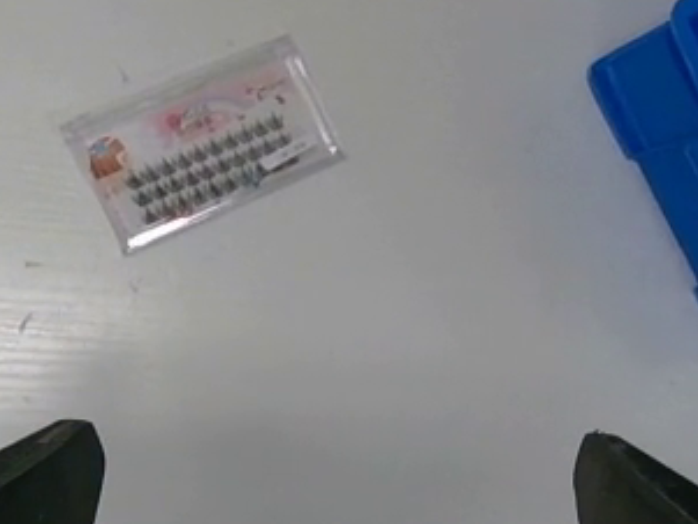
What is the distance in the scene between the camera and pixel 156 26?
0.437 m

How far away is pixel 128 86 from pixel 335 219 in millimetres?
114

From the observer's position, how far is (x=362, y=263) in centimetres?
45.1

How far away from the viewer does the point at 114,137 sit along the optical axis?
0.425m

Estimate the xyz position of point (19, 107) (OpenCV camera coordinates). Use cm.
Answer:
(-14.7, -6.8, 41.6)

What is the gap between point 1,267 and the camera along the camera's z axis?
40.5 cm

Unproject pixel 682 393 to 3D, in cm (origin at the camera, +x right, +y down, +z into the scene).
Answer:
(18.4, 7.2, 49.3)

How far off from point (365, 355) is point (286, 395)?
4.4 centimetres

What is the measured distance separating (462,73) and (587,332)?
151 millimetres

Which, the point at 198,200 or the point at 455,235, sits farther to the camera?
the point at 455,235

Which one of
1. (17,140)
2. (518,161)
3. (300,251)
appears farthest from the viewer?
(518,161)

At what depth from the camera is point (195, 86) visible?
17.27 inches

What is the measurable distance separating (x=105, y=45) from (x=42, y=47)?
27mm

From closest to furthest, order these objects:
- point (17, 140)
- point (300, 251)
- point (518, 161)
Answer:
point (17, 140) < point (300, 251) < point (518, 161)

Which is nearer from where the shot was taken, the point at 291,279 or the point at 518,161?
the point at 291,279

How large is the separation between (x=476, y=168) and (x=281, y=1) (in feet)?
0.416

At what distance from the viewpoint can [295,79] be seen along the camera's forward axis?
452 millimetres

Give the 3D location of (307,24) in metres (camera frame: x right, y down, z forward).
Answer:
(-0.020, -0.115, 0.458)

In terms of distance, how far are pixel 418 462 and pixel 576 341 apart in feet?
0.354

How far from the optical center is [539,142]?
19.12 inches

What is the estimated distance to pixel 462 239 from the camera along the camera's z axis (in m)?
0.467

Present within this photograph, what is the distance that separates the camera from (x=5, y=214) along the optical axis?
40.8 cm

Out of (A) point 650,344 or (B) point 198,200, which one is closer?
(B) point 198,200
